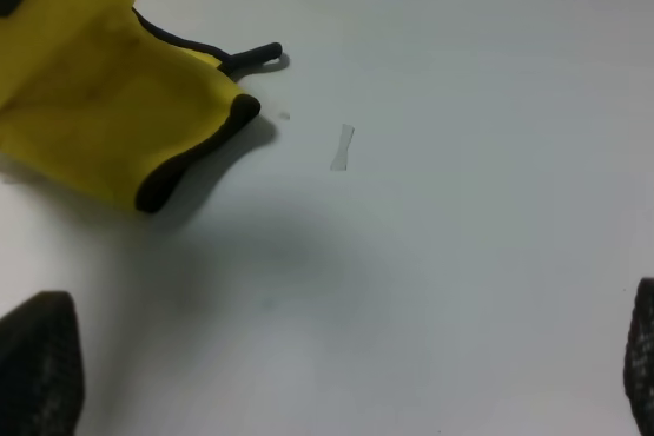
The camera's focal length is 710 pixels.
The gap between the jaw tips and the tiny pale fleck at pixel (283, 117) is about 39cm.
